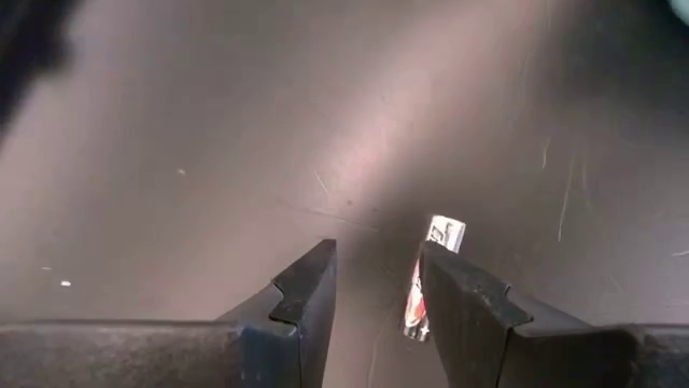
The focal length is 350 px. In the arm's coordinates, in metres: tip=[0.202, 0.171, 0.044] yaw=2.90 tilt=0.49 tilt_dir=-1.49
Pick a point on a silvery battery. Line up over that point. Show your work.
Silvery battery: pixel (446, 230)
Going straight down, the gripper lands at: (386, 253)
Gap right in the picture ≈ 0.024 m
Gap up in the picture ≈ 0.009 m
Picture right, in the arm's axes = (cos(yaw), sin(yaw)) = (cos(2.90), sin(2.90)) = (-0.971, 0.239)
Picture up, in the arm's axes = (-sin(yaw), cos(yaw)) = (-0.239, -0.971)
Move = gap right × picture right + gap up × picture up = 0.024 × (-0.971, 0.239) + 0.009 × (-0.239, -0.971) = (-0.025, -0.003) m
Goal = tip + move = (0.202, 0.171) + (-0.025, -0.003) = (0.177, 0.168) m
Length of the move = √((-0.025)² + (-0.003)²) = 0.025 m
Lined up before the move (within 0.02 m)? 0.025 ≥ 0.02, so no
